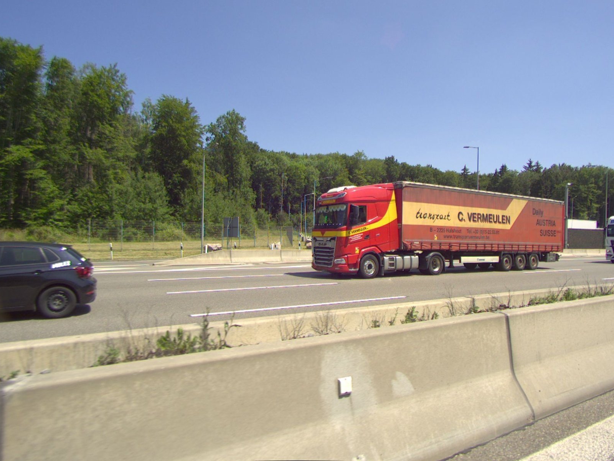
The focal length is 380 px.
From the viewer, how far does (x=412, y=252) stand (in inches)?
673

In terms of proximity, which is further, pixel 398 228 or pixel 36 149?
pixel 36 149

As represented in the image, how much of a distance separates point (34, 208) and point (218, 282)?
134ft

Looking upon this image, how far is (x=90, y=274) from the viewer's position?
7.41 m

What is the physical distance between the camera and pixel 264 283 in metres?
12.3

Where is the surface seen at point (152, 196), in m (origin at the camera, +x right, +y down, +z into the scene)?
(-18.25, -3.81, 44.28)

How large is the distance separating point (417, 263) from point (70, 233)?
36186 mm

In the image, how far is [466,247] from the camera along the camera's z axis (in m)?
19.6

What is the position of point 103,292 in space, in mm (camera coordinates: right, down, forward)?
(-4085, 1185, 7486)

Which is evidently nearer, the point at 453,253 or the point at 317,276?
the point at 317,276

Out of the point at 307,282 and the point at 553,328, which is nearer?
the point at 553,328

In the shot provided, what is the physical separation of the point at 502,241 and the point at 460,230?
11.6 ft

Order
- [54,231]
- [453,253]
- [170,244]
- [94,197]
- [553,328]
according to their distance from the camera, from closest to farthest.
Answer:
[553,328], [453,253], [170,244], [54,231], [94,197]

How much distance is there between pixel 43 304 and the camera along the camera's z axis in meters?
6.98

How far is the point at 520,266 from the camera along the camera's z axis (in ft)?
70.1

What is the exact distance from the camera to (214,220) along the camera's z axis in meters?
56.1

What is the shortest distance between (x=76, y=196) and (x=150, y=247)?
83.0ft

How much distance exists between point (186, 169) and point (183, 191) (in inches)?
172

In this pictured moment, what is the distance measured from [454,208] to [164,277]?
14583 millimetres

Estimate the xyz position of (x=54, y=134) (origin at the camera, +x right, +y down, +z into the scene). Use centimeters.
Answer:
(-3102, -1131, 4593)

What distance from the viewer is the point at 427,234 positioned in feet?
57.0

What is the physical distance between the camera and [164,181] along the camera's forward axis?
189ft

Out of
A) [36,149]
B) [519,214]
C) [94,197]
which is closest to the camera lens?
[519,214]
